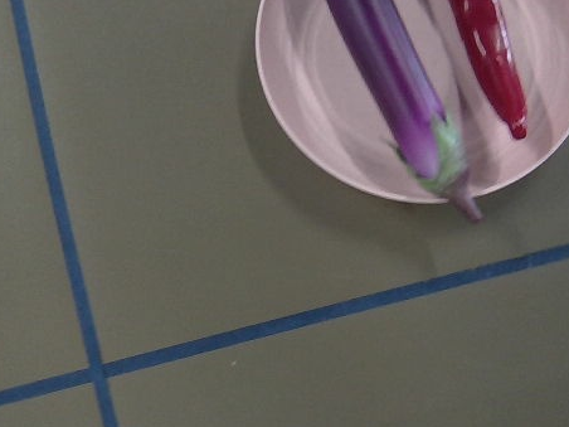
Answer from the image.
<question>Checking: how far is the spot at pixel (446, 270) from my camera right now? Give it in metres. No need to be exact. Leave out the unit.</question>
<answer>0.40</answer>
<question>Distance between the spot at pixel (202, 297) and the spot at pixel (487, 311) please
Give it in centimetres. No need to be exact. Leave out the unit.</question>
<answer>20</answer>
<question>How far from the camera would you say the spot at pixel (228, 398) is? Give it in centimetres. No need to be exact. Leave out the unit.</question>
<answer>40</answer>
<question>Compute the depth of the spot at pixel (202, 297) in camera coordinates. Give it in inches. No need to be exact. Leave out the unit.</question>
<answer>16</answer>
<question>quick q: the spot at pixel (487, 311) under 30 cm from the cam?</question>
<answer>no</answer>
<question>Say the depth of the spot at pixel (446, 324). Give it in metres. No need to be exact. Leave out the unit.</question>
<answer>0.40</answer>
